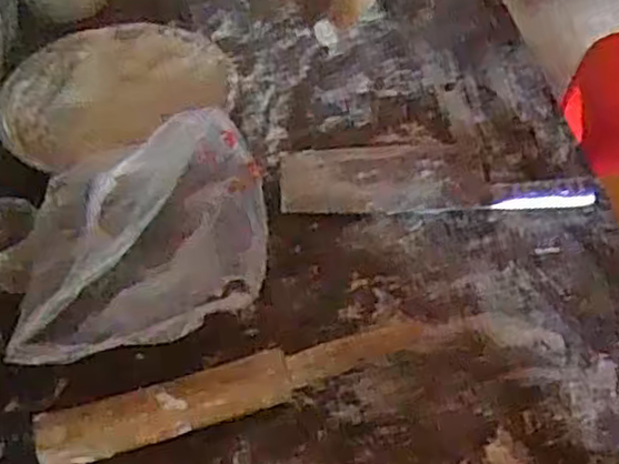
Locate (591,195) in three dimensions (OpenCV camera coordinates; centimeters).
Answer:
(27.4, -3.5, 74.5)

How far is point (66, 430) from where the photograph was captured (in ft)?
1.815

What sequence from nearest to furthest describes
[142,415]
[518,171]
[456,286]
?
[142,415] < [456,286] < [518,171]

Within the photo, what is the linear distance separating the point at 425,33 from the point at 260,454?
0.587 meters

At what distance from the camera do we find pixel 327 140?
0.820 m

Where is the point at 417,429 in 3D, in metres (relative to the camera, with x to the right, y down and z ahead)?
(0.083, 0.152, 0.595)

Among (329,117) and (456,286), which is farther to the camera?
(329,117)

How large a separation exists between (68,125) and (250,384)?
323 millimetres

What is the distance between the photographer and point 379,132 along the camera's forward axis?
0.823 metres

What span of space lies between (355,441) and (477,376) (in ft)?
0.389

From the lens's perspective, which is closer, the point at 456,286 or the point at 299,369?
the point at 299,369

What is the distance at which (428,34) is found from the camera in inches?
37.57

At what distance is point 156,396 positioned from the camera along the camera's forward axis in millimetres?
569

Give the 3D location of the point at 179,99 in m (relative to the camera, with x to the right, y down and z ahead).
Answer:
(-0.131, -0.134, 0.787)

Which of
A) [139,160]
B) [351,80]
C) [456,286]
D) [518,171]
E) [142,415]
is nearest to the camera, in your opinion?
[142,415]

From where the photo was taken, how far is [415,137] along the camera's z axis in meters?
0.817

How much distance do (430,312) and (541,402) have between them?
118 mm

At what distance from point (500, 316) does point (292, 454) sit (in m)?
0.221

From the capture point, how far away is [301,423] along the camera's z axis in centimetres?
59.1

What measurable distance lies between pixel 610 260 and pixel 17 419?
0.531 m

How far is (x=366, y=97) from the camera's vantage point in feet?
2.866

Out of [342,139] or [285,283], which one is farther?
[342,139]

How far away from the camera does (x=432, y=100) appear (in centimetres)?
87.4
